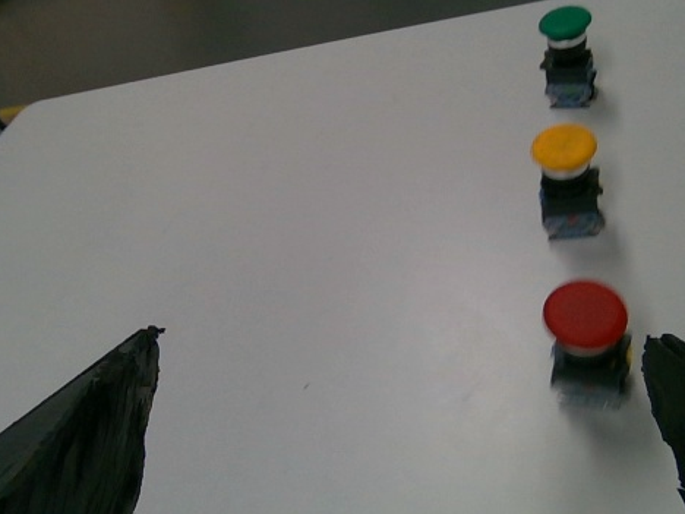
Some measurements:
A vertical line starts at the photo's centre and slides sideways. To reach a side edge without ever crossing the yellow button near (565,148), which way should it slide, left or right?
Left
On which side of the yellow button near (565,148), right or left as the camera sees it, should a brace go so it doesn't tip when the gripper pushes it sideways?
Right
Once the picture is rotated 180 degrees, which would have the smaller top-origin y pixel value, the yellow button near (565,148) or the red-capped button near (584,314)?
The red-capped button
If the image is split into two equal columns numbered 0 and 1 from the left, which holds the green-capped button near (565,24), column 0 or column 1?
Column 1
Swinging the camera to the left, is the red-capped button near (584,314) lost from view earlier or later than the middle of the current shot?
Earlier
